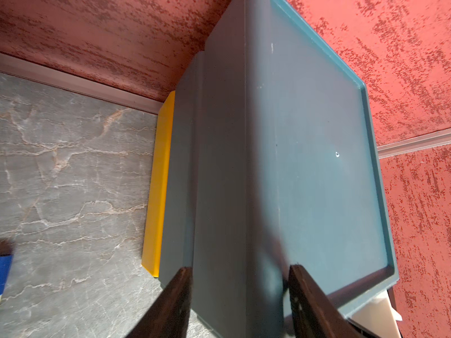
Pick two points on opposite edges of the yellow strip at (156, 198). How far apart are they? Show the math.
True span ≈ 20.0 cm
Edge pixels: (149, 272), (166, 99)
Span in pixels = √((166 − 149)² + (272 − 99)²) = 174 px
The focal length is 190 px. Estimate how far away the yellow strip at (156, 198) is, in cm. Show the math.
Distance from the camera = focal length × true span / span in pixels = 190 × 20.0 / 174 = 21.8 cm
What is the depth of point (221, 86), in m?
0.133
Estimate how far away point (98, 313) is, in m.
0.215
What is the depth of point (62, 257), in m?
0.205
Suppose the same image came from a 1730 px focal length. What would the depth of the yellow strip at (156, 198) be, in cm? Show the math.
Distance from the camera = focal length × true span / span in pixels = 1730 × 20.0 / 174 = 198.9 cm
